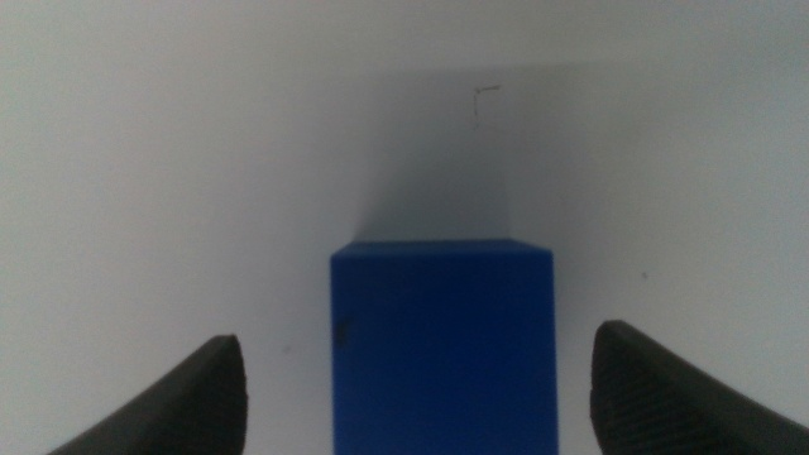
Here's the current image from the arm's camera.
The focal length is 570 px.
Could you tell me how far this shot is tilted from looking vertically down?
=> approximately 2°
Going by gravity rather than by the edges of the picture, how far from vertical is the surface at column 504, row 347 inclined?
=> approximately 90°
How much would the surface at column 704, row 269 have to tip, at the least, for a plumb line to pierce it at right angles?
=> approximately 0°
